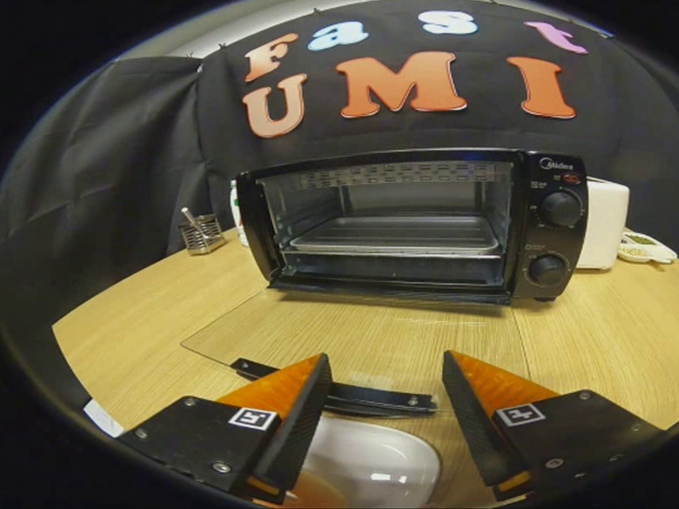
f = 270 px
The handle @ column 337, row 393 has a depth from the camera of 5.6 in.
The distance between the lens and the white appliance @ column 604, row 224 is 9.4 in.
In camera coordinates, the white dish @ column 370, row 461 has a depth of 4.7 in.
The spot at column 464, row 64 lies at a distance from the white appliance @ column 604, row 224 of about 25.4 in.
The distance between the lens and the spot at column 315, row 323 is 11.5 in.
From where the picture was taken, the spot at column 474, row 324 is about 9.4 in away.
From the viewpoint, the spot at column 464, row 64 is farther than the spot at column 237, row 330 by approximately 9.2 in.
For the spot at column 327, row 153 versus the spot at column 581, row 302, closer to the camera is the spot at column 581, row 302.
